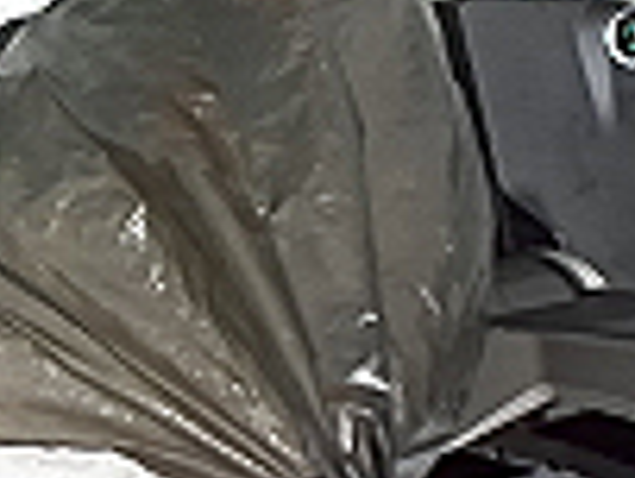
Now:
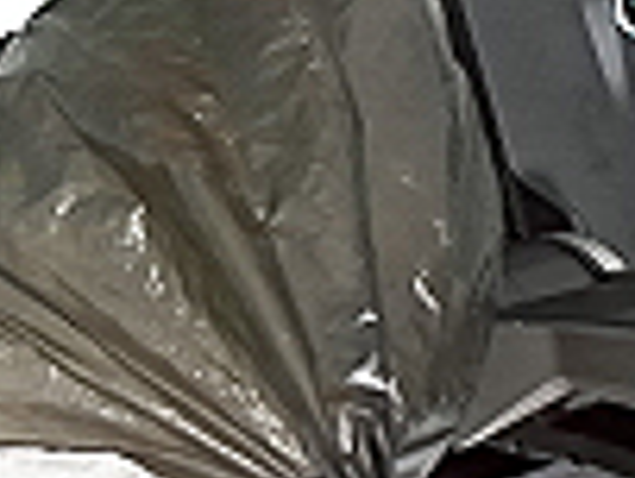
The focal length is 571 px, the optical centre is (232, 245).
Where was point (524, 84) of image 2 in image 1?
[518, 103]
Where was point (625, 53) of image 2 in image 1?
[614, 81]
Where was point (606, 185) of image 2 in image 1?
[590, 205]
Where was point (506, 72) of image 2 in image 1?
[500, 89]
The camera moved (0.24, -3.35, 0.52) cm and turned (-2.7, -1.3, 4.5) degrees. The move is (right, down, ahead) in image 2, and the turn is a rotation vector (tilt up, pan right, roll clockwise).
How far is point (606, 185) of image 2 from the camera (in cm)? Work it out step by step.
In image 1: (590, 205)
Lens distortion: small
With the camera's turn undone = (590, 205) rotated by (2.7, 1.3, -4.5) degrees = (605, 148)
Disparity in y = 148 - 185 = -37 px
Pixels from centre = 148 - 245 = -97 px
Depth = (focal length * move down - pixels from centre * move ahead) / disparity = (571 * (-3.35) - (-97) * 0.52) / (-37) = (-1912.85 - (-50.44)) / (-37) = -1862.41 / (-37) = 50.3 cm
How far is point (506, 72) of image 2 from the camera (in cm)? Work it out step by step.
In image 1: (500, 89)
Lens distortion: small
With the camera's turn undone = (500, 89) rotated by (2.7, 1.3, -4.5) degrees = (506, 36)
Disparity in y = 36 - 72 = -36 px
Pixels from centre = 36 - 245 = -209 px
Depth = (focal length * move down - pixels from centre * move ahead) / disparity = (571 * (-3.35) - (-209) * 0.52) / (-36) = (-1912.85 - (-108.68)) / (-36) = -1804.17 / (-36) = 50.1 cm
